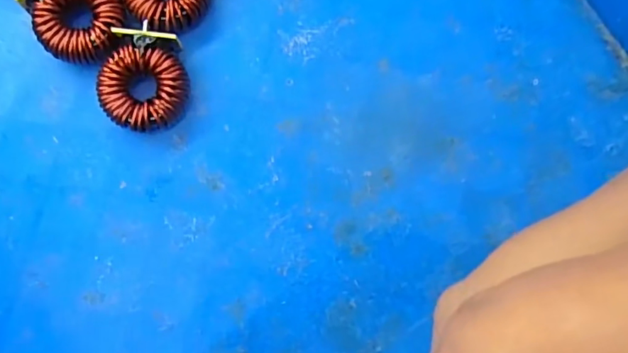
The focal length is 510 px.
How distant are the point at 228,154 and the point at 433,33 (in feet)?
0.346

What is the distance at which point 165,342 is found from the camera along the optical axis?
0.211m

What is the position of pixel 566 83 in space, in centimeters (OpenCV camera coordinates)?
(11.1, -4.2, 23.8)

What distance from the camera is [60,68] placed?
21.0 cm

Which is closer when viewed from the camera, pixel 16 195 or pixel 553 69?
pixel 16 195

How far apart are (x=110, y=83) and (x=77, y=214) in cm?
5.7

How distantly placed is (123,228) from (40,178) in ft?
0.135

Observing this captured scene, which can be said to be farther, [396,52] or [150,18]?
[396,52]

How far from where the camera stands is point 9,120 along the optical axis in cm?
20.7

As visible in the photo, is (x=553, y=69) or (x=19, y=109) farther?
(x=553, y=69)

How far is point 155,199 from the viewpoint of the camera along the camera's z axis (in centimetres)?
21.4

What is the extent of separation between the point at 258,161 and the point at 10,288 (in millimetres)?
116

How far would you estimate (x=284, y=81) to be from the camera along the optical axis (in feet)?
0.733

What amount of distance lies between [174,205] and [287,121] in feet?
0.199

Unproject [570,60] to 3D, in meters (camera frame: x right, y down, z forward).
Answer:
(0.113, -0.052, 0.239)

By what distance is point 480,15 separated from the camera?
0.235m

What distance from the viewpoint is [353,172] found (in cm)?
22.5

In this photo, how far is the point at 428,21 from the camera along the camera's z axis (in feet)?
0.760

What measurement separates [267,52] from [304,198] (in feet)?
0.217

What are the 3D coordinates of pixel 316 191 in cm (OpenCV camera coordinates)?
(0.0, 0.6, 22.2)

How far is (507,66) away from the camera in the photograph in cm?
23.5
